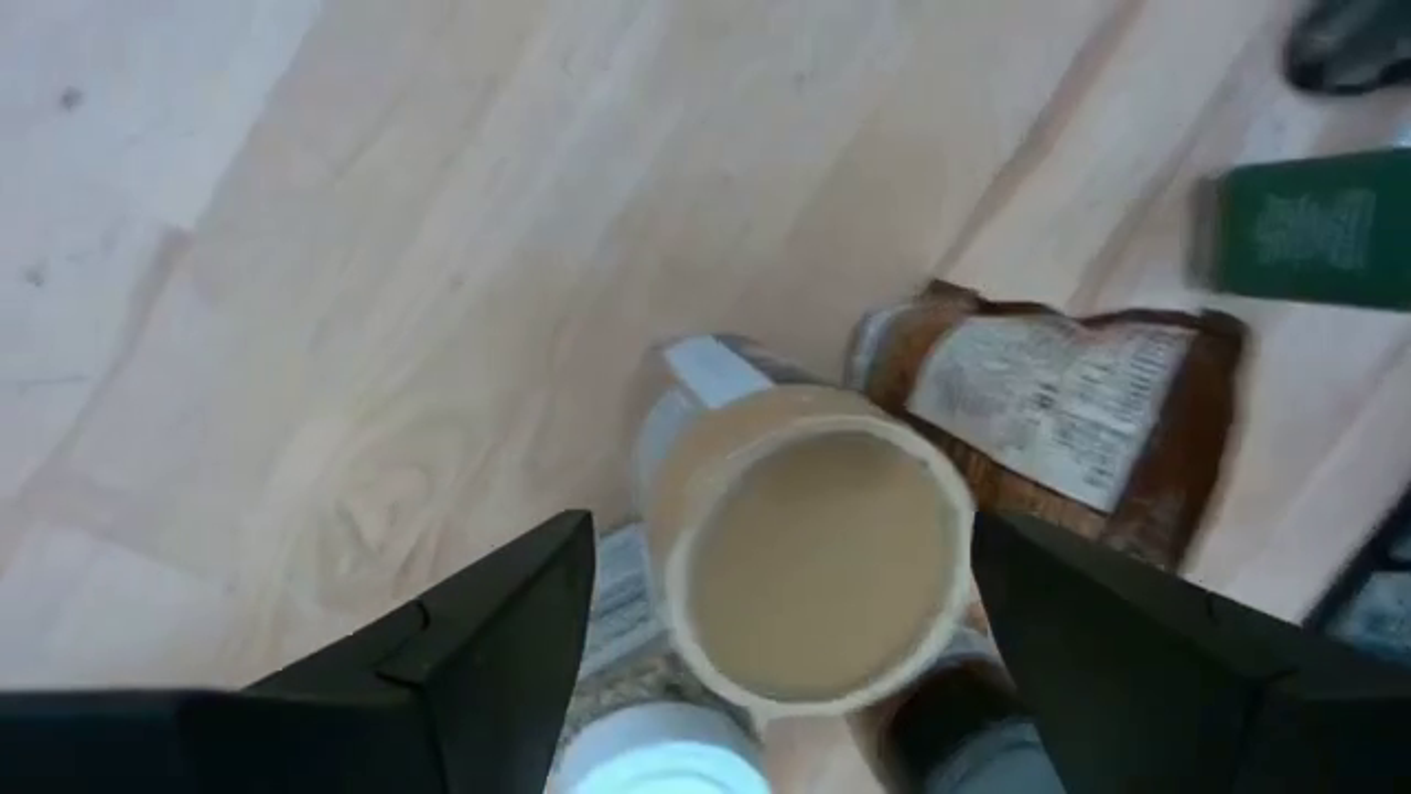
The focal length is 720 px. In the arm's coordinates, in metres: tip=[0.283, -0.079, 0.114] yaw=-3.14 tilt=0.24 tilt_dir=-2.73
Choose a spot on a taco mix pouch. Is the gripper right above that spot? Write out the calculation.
Taco mix pouch: at (1059, 409)
Going straight down, the gripper lands at: (769, 518)
Offset right in the image ≈ 0.070 m
Offset up in the image ≈ 0.008 m
Image right, in the arm's axes = (cos(yaw), sin(yaw)) = (cos(-3.14), sin(-3.14)) = (-1.000, -0.002)
Image up, in the arm's axes = (-sin(yaw), cos(yaw)) = (0.002, -1.000)
Move = offset right · image right + offset up · image up = 0.070 · (-1.000, -0.002) + 0.008 · (0.002, -1.000) = (-0.070, -0.008) m
New position = tip + move = (0.283, -0.079) + (-0.070, -0.008) = (0.213, -0.087) m
Distance to move = √((-0.070)² + (-0.008)²) = 0.070 m
Lined up (within 0.02 m)? 0.070 ≥ 0.02, so no
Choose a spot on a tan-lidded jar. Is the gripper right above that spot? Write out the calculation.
Tan-lidded jar: at (805, 561)
Going straight down, the gripper lands at: (769, 518)
Offset right in the image ≈ 0.007 m
Offset up in the image ≈ -0.008 m
Image right, in the arm's axes = (cos(yaw), sin(yaw)) = (cos(-3.14), sin(-3.14)) = (-1.000, -0.002)
Image up, in the arm's axes = (-sin(yaw), cos(yaw)) = (0.002, -1.000)
Move = offset right · image right + offset up · image up = 0.007 · (-1.000, -0.002) + (-0.008) · (0.002, -1.000) = (-0.007, 0.008) m
New position = tip + move = (0.283, -0.079) + (-0.007, 0.008) = (0.276, -0.071) m
Distance to move = √((-0.007)² + 0.008²) = 0.011 m
Lined up (within 0.02 m)? 0.011 < 0.02, so yes
